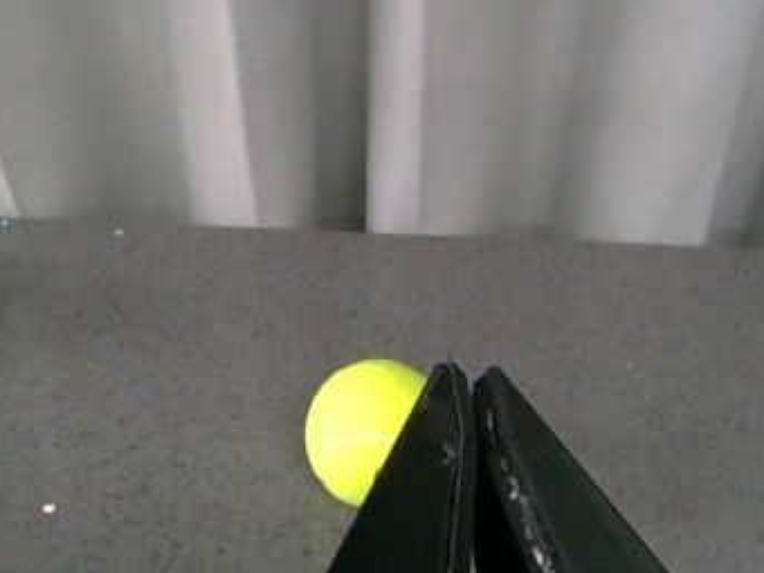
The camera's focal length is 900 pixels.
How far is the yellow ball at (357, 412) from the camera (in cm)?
39.9
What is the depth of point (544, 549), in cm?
7.1
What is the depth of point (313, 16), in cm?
55.9
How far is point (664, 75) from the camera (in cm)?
54.8
